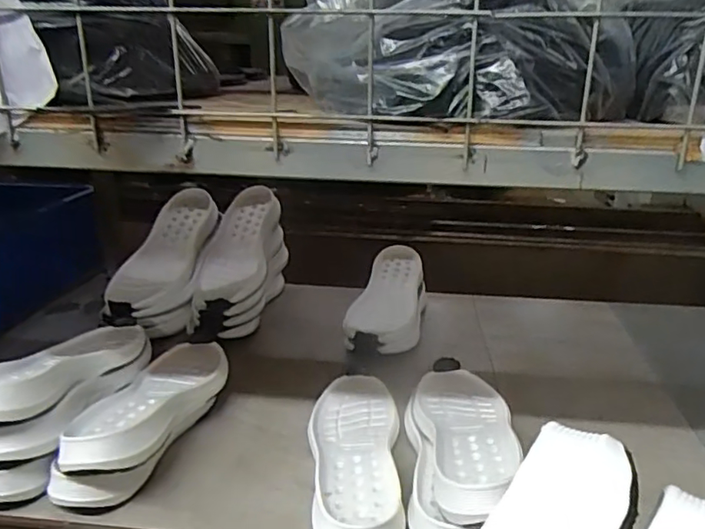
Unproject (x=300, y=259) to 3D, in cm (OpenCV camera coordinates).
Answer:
(-16.9, -1.7, 191.6)

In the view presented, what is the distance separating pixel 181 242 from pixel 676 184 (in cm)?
85.9

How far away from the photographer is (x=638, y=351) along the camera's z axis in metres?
0.972

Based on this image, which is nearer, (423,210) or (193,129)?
(193,129)

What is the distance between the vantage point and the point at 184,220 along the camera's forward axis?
3.532ft

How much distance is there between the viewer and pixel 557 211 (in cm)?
215.3

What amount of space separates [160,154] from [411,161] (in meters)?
0.188

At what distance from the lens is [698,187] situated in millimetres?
389

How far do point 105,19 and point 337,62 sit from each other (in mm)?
204

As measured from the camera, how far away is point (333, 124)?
0.413 meters

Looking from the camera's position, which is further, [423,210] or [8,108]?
[423,210]

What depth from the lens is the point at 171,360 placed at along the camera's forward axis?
814 millimetres

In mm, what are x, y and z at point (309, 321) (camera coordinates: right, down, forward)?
(-74, 98, 1009)

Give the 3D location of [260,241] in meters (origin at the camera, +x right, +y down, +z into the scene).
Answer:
(-0.162, -0.040, 1.028)

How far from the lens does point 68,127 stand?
44.2cm

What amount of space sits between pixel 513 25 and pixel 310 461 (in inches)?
19.88

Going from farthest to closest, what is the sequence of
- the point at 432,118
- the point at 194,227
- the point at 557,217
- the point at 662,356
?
the point at 557,217
the point at 194,227
the point at 662,356
the point at 432,118

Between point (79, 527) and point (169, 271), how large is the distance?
0.494 m

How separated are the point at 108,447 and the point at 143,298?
0.378 meters

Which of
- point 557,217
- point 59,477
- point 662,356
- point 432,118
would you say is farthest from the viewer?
point 557,217

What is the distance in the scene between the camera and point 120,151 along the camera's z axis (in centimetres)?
44.2

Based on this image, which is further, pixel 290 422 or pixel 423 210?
pixel 423 210

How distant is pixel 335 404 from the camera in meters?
0.741
